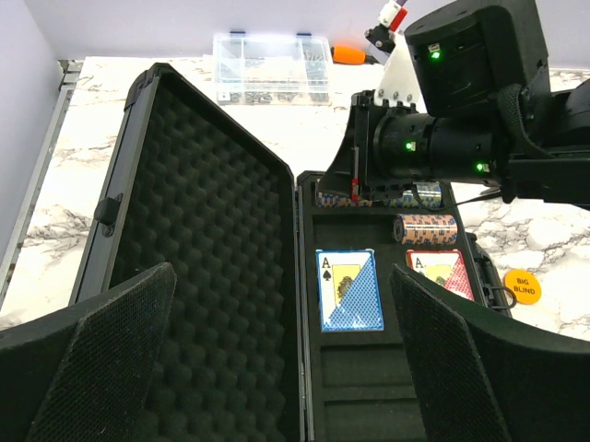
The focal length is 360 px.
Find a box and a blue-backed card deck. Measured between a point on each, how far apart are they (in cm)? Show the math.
Box: at (259, 69), depth ≈ 60.9 cm
Blue-backed card deck: at (347, 272), depth ≈ 40.0 cm
Difference across the image ≈ 33.8 cm
Depth difference = 60.9 - 40.0 = 20.9 cm
Straight-line distance = √(difference across the image² + depth difference²) = √(33.8² + 20.9²) = 39.7 cm
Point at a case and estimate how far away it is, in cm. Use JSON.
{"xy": [197, 198], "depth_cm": 34.2}
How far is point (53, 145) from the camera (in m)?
0.543
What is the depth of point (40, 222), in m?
0.461
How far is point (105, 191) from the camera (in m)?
0.262
